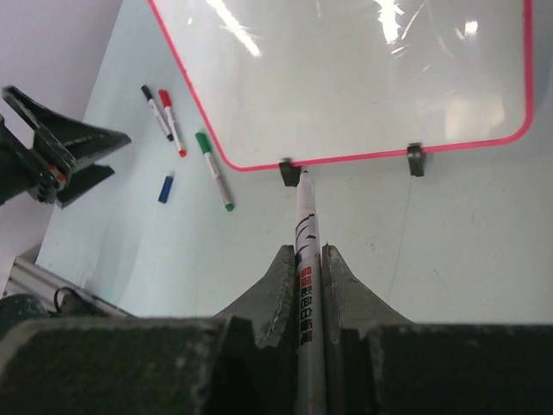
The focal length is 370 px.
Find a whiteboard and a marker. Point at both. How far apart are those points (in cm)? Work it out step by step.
Whiteboard: at (331, 81), depth ~ 36.7 cm
Marker: at (226, 199), depth ~ 50.4 cm
Gap across the image ~ 17.6 cm
Depth gap = 50.4 - 36.7 = 13.7 cm
Distance = sqrt(gap across the image**2 + depth gap**2) = sqrt(17.6**2 + 13.7**2) = 22.3 cm
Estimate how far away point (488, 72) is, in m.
0.312
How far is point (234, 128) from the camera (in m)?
0.448
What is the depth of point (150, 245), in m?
0.566
